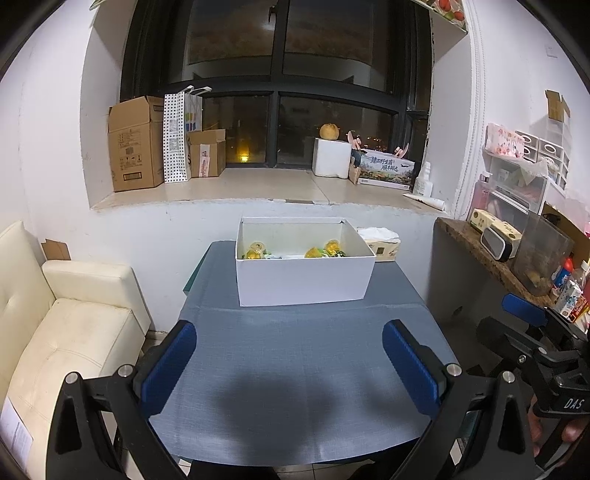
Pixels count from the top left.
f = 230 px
The camera is separated from point <351, 389> by 31.7 cm.
Point <325, 345> is at a depth of 39.6 cm.
The distance from the camera to point <245, 153> is 110.4 cm.
